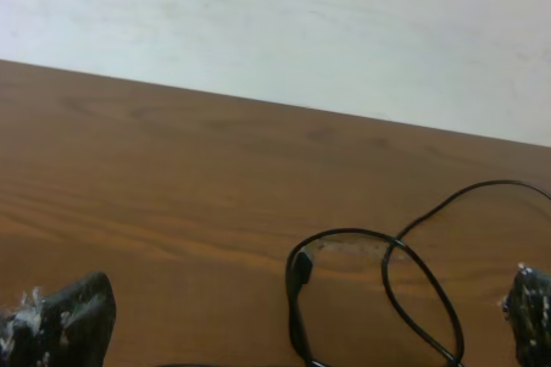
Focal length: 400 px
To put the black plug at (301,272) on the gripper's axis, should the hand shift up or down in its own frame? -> Shift down.
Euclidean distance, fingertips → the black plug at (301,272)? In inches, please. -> It measures 9.2 inches.
